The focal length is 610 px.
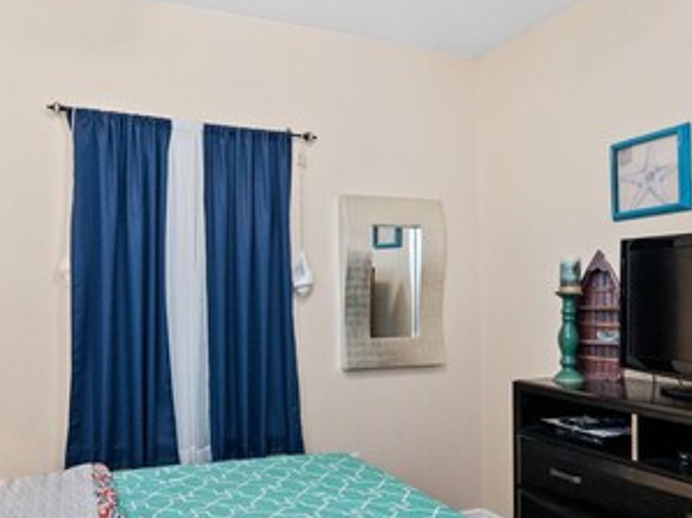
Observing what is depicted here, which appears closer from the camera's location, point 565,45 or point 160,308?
point 160,308

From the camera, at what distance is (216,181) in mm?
2767

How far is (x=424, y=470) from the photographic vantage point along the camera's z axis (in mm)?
3288

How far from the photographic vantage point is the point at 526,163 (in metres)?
3.29

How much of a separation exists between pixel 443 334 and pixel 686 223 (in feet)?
4.11

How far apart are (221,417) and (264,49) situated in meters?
1.77

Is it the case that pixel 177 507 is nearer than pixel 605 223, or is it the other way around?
pixel 177 507

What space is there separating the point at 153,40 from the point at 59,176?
76 cm

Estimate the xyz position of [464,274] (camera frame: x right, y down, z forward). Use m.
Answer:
(0.62, 0.09, 3.49)

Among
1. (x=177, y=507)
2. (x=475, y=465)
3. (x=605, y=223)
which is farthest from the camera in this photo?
(x=475, y=465)

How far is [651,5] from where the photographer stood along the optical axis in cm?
271

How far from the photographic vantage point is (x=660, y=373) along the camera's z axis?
7.67 feet

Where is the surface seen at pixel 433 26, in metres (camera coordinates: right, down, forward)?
(0.41, -1.16, 3.17)

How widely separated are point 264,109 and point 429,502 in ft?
6.36

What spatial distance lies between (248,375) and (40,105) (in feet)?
4.94

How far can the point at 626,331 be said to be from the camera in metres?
2.45

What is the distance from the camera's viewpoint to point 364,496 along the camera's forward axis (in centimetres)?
193

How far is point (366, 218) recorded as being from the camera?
10.4 feet

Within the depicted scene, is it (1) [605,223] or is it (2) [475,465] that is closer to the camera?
(1) [605,223]

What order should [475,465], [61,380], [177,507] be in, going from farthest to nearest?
[475,465], [61,380], [177,507]

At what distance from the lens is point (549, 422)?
2.51 m

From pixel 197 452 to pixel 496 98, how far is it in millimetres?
2442

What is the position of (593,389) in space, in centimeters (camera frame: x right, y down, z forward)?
(89, 49, 239)
